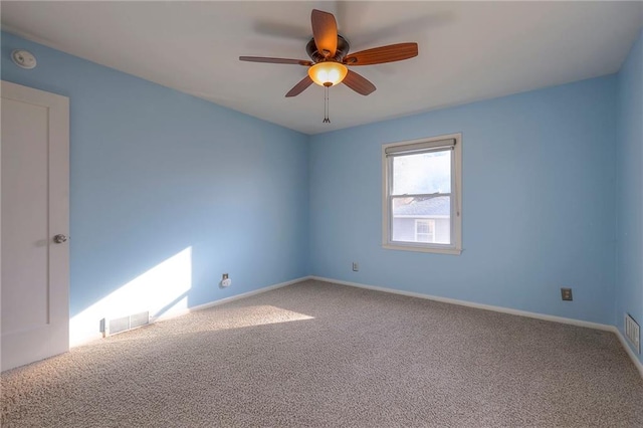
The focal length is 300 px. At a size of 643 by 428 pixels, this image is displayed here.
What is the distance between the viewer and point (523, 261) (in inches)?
129

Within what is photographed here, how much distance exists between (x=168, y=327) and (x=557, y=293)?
13.0 ft

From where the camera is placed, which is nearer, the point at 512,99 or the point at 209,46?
the point at 209,46

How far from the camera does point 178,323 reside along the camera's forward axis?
10.2 feet

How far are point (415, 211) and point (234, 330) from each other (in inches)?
105

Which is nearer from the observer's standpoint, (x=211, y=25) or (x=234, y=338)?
(x=211, y=25)

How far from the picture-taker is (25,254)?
7.36 ft

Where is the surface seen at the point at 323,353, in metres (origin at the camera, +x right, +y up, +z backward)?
(0.01, -1.12, -2.43)

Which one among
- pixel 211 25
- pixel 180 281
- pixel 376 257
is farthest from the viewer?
pixel 376 257

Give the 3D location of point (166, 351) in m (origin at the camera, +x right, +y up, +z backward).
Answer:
(-1.27, -1.12, -2.47)

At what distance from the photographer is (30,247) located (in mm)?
2268

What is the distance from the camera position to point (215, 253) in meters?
3.69

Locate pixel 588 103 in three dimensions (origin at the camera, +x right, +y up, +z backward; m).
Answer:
(2.60, 1.07, -2.95)

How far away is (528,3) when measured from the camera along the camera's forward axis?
1880mm

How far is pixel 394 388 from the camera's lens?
194 cm

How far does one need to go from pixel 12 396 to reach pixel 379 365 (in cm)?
234

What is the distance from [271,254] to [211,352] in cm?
206

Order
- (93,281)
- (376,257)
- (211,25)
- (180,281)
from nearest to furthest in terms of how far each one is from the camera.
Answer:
(211,25), (93,281), (180,281), (376,257)

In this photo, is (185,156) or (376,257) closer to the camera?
(185,156)

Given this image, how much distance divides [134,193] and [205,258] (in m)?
1.08

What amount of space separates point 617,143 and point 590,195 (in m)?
0.51

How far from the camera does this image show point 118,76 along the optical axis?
279 cm

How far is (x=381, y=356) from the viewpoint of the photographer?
7.80 feet
